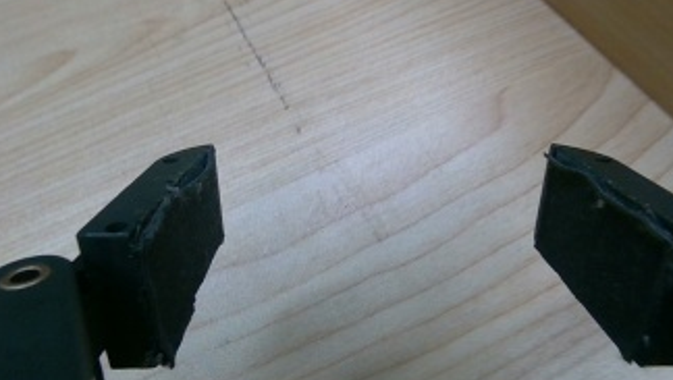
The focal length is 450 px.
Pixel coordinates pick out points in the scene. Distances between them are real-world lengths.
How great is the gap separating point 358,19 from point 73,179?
11.5cm

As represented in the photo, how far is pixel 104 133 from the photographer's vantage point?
15.1 cm

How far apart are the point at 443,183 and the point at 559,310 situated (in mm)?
48

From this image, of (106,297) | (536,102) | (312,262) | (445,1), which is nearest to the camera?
(106,297)

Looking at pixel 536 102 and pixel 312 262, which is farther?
pixel 536 102

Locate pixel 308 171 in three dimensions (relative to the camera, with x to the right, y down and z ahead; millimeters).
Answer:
(-9, -6, 142)

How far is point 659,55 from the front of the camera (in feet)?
0.467

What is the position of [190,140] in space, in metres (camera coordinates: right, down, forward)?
(-0.048, -0.016, 0.149)

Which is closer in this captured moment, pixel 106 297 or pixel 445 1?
pixel 106 297

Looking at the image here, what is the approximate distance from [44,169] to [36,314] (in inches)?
3.96

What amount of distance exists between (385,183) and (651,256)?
0.079 meters

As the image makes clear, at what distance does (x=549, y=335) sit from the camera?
0.381 feet

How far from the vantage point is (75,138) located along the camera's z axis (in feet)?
0.494

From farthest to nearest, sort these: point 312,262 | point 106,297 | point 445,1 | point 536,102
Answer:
point 445,1 → point 536,102 → point 312,262 → point 106,297

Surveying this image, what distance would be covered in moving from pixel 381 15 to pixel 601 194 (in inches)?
4.82

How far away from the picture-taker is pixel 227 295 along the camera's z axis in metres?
0.123

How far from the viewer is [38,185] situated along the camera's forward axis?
142mm

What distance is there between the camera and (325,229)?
0.132m

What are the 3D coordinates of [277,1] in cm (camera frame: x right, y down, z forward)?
(-2.4, -7.6, 18.1)

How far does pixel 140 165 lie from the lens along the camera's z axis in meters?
0.145

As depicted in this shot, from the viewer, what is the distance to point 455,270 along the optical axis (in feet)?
0.410

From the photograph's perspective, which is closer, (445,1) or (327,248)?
(327,248)

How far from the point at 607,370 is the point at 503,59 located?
107 millimetres
